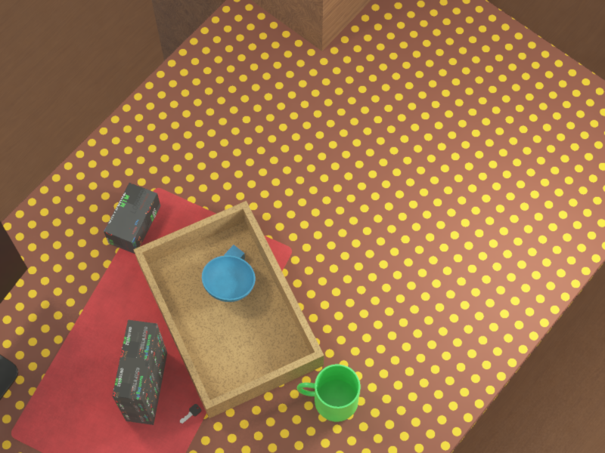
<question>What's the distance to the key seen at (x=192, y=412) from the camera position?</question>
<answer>2.57 m</answer>
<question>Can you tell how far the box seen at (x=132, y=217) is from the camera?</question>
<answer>2.67 m</answer>
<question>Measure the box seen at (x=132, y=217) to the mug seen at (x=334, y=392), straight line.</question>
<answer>0.56 m</answer>
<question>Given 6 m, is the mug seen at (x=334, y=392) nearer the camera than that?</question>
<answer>Yes</answer>
